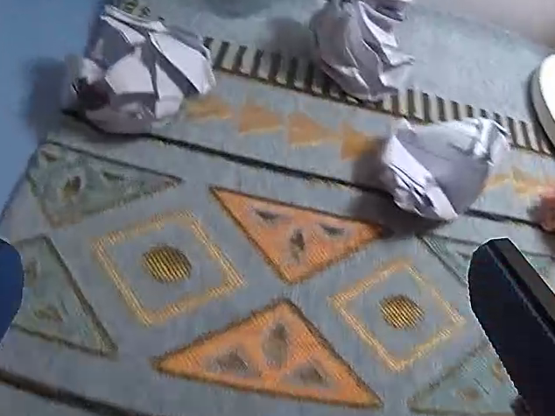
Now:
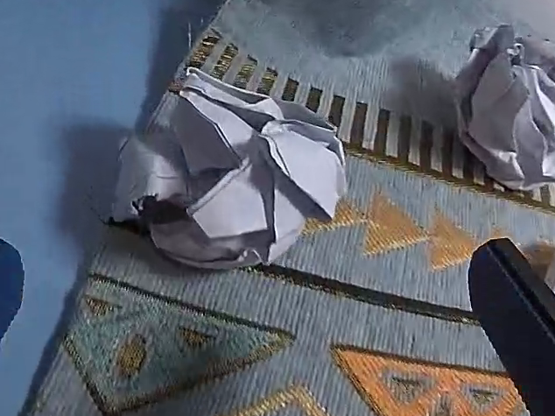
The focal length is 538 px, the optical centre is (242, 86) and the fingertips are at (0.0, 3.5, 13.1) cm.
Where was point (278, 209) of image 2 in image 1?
[159, 78]
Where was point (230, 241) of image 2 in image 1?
[132, 102]
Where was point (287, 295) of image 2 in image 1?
[179, 155]
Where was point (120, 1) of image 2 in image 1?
out of view
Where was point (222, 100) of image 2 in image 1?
[127, 21]
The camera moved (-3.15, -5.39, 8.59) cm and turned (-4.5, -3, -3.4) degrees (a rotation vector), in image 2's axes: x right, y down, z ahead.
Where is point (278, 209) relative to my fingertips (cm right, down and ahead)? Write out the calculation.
Same point in image 1: (159, 78)
Lens distortion: small
Corrected for the turn = (159, 78) rotated by (4.5, 3, 3.4) degrees = (189, 32)
Shift in y = 32 - 209 = -177 px
Pixels from centre = 32 - 86 = -54 px
Depth = (focal length · move down - pixels from centre · move ahead) / shift = (538 · (-5.39) - (-54) · 8.59) / (-177) = (-2899.82 - (-463.86)) / (-177) = -2435.96 / (-177) = 13.8 cm
Right of the camera = (x - centre x) · depth / focal length = (278 - 242) · 13.8 / 538 = 0.9 cm
Down from the camera = (y - centre y) · depth / focal length = (209 - 86) · 13.8 / 538 = 3.2 cm
Offset = (right, down, depth) - fingertips = (0.9, 3.2, 13.8) - (0.0, 3.5, 13.1) = (0.9, -0.3, 0.7) cm
Between the fingers? maybe
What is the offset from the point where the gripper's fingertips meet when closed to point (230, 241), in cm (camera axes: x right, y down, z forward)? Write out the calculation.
Same point in image 1: (132, 102)
Lens distortion: small
Corrected for the turn = (132, 102) rotated by (4.5, 3, 3.4) degrees = (161, 54)
Shift in y = 54 - 241 = -187 px
Pixels from centre = 54 - 86 = -32 px
Depth = (focal length · move down - pixels from centre · move ahead) / shift = (538 · (-5.39) - (-32) · 8.59) / (-187) = (-2899.82 - (-274.88)) / (-187) = -2624.94 / (-187) = 14.0 cm
Right of the camera ≈ -0.3 cm
Down from the camera ≈ 4.2 cm
Offset = (right, down, depth) - fingertips = (-0.3, 4.2, 14.0) - (0.0, 3.5, 13.1) = (-0.3, 0.7, 0.9) cm
Between the fingers? maybe
